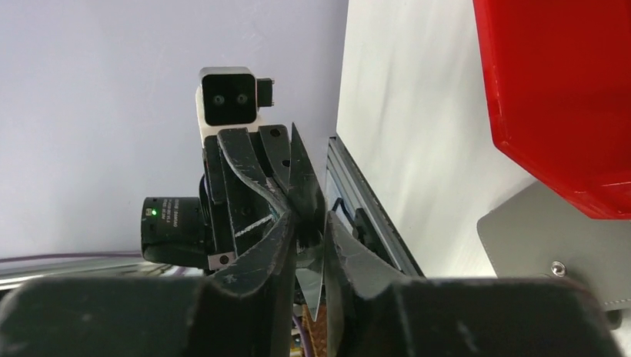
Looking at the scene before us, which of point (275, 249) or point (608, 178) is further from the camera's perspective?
point (608, 178)

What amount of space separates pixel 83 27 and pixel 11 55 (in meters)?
0.116

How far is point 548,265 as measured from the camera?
20.0 centimetres

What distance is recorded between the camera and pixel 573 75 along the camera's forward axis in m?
0.150

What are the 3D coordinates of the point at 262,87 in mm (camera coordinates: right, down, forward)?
(-43, -73, 267)

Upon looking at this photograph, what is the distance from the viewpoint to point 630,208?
0.139 m

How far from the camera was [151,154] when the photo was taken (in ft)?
2.092

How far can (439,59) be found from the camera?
0.315 metres

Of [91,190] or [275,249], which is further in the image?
[91,190]

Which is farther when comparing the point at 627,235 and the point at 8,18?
the point at 8,18

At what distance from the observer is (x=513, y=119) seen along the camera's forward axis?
0.145m

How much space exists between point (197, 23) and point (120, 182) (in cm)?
34.8

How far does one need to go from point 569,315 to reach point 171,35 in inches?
24.22

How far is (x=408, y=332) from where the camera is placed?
0.030m

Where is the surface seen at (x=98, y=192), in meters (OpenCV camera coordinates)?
(-0.432, 0.028, 0.655)

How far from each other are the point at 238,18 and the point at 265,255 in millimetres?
544

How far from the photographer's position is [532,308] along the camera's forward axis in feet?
0.105

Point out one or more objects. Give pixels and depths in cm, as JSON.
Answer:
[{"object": "red bin", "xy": [565, 85], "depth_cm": 14.9}]
